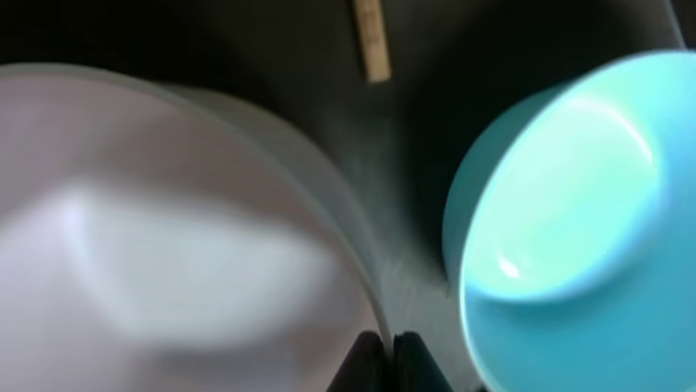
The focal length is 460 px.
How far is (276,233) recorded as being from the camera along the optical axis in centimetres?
14.2

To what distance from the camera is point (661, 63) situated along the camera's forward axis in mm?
129

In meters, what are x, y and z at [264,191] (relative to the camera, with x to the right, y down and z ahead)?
(-0.024, -0.001, 0.136)

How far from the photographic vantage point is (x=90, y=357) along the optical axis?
143 mm

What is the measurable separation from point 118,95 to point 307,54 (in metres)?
0.056

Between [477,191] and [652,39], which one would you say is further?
[652,39]

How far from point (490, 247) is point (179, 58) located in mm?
121

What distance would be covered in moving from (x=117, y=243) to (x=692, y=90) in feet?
0.615

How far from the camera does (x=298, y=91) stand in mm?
149

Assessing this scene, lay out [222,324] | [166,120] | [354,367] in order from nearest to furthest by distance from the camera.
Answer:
[354,367]
[166,120]
[222,324]

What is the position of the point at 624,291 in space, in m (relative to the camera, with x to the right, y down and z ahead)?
(0.106, 0.037, 0.168)

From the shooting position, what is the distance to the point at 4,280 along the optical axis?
0.134m

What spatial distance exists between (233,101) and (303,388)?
89 millimetres

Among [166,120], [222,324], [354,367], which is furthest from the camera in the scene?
[222,324]

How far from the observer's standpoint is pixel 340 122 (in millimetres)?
153

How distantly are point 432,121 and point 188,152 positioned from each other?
3.12 inches

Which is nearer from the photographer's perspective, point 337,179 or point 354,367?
point 354,367

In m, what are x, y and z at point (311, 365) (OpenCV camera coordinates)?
(-0.011, 0.051, 0.140)

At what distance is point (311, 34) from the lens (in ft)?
0.477

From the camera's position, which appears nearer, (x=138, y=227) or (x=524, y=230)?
(x=138, y=227)

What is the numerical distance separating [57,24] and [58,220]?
5.5 centimetres

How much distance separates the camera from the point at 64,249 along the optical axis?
5.54 inches

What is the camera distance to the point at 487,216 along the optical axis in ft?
0.528
